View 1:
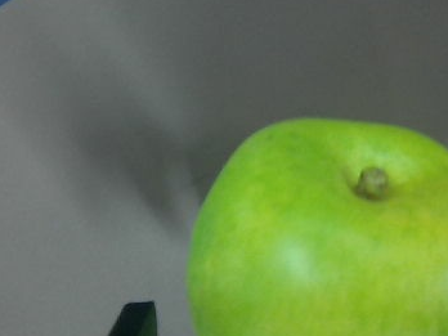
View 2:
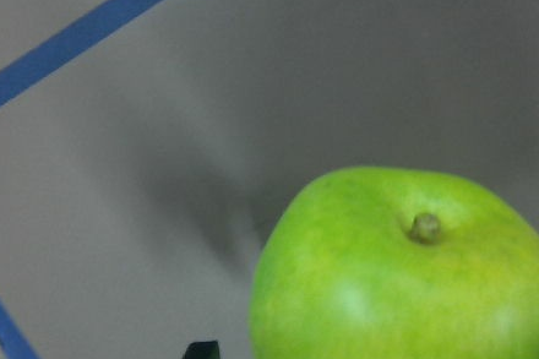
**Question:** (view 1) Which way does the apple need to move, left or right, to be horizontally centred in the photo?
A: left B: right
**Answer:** A

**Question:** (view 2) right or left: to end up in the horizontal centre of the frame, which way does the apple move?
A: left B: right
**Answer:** A

